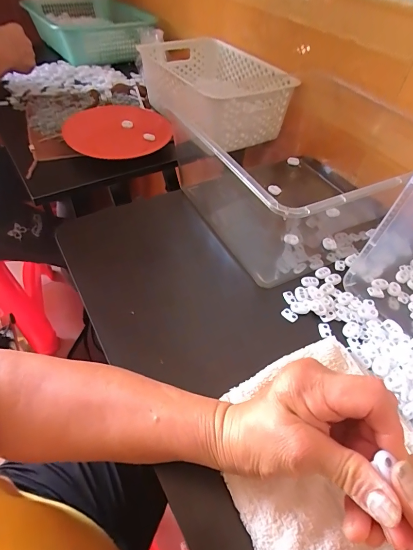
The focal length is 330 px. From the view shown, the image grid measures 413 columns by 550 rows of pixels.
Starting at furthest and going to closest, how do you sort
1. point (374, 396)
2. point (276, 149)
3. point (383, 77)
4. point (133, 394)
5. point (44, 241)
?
1. point (44, 241)
2. point (276, 149)
3. point (383, 77)
4. point (133, 394)
5. point (374, 396)

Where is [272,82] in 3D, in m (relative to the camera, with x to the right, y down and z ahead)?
(0.134, -0.391, 0.662)

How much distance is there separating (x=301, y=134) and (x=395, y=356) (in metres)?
0.444

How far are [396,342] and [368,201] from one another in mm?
248

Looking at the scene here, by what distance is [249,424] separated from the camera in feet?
0.732

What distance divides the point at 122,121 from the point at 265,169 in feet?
0.992

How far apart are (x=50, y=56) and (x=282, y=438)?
1.025m

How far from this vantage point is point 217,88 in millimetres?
826

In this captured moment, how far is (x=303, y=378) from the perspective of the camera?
20.9cm

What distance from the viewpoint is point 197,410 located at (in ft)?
0.822

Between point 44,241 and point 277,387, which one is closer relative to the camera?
point 277,387

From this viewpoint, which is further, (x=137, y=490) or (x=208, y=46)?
(x=208, y=46)

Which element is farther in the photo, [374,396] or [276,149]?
[276,149]

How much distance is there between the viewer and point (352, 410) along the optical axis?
7.64 inches

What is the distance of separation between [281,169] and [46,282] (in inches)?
42.09

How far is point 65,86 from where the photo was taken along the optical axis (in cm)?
76.6

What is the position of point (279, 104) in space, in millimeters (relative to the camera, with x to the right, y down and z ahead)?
(141, -332, 635)

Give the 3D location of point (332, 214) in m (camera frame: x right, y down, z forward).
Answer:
(0.198, -0.095, 0.514)

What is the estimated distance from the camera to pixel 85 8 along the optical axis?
108.5 centimetres

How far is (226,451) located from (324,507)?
99mm

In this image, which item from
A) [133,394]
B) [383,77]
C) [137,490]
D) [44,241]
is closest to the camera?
[133,394]

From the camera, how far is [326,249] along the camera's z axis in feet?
1.532

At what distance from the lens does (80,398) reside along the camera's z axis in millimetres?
257
